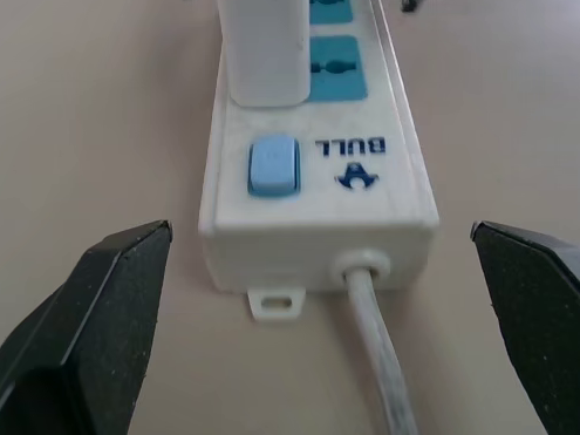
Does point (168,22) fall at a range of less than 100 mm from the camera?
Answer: nope
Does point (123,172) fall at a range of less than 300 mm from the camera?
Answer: yep
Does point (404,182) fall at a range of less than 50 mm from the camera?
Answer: nope
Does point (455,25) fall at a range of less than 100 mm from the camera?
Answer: nope
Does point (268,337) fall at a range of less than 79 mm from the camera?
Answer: nope
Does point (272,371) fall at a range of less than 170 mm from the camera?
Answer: yep
